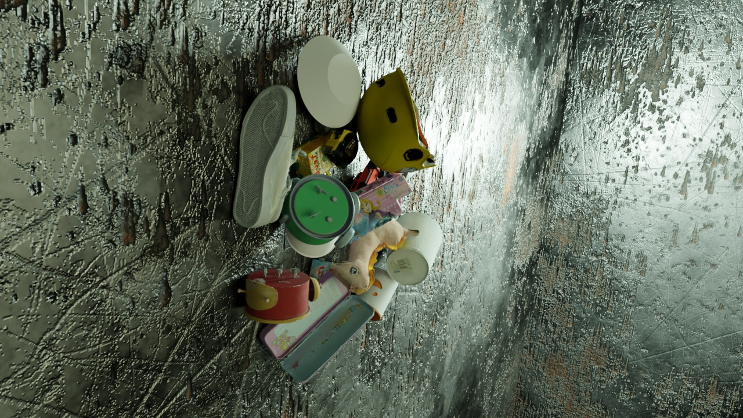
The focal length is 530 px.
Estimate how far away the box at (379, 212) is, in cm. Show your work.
Edge pixels: (402, 174), (349, 243)
Physical span ≈ 18.4 cm
Span in pixels = sqrt((402 - 349)^2 + (243 - 174)^2) = 87 px
Distance = focal length * physical span / span in pixels = 530 * 18.4 / 87 = 112.1 cm
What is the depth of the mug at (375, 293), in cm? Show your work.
Edge pixels: (393, 279), (371, 320)
Physical span ≈ 11.4 cm
Span in pixels = sqrt((393 - 371)^2 + (320 - 279)^2) = 47 px
Distance = focal length * physical span / span in pixels = 530 * 11.4 / 47 = 128.6 cm
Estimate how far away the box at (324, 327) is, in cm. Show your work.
Edge pixels: (283, 369), (357, 297)
Physical span ≈ 20.9 cm
Span in pixels = sqrt((357 - 283)^2 + (369 - 297)^2) = 103 px
Distance = focal length * physical span / span in pixels = 530 * 20.9 / 103 = 107.5 cm
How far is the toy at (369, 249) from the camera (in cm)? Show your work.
Edge pixels: (400, 223), (342, 283)
Physical span ≈ 18.1 cm
Span in pixels = sqrt((400 - 342)^2 + (283 - 223)^2) = 83 px
Distance = focal length * physical span / span in pixels = 530 * 18.1 / 83 = 115.6 cm
